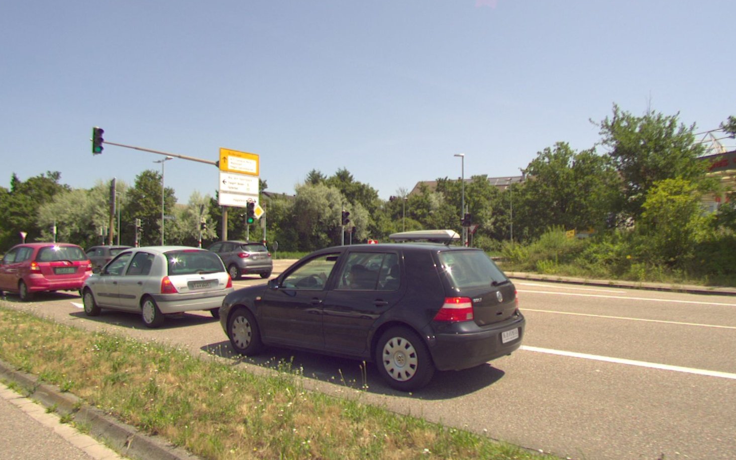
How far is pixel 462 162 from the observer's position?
32.3m

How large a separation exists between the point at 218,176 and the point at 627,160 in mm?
20707

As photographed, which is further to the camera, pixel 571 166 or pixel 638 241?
pixel 571 166

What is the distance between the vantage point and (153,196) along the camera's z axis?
187 feet

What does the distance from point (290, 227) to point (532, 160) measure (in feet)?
106

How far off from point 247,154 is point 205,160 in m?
2.82

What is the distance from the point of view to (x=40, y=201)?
60.7 meters

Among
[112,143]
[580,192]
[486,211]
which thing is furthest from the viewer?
[486,211]

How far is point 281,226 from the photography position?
63.2 meters

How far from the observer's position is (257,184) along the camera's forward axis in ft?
96.1

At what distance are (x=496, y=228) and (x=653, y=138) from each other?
49243mm

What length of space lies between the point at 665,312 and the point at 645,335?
3.06 metres

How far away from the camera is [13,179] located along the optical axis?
67526 millimetres

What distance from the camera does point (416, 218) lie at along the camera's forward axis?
236ft

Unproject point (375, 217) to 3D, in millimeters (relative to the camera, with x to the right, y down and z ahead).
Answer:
(941, -1594, 64781)

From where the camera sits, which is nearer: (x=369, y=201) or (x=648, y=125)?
(x=648, y=125)

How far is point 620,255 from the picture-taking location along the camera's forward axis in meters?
21.2

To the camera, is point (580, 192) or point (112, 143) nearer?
point (112, 143)

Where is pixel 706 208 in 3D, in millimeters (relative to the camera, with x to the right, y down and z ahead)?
(12467, -762, 18769)

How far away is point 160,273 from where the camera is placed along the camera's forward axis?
8632 mm

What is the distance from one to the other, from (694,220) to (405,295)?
62.5 ft

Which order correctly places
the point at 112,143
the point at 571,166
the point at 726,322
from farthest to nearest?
1. the point at 571,166
2. the point at 112,143
3. the point at 726,322

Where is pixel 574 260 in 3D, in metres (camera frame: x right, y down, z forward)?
(10.45, 1.52, 25.61)
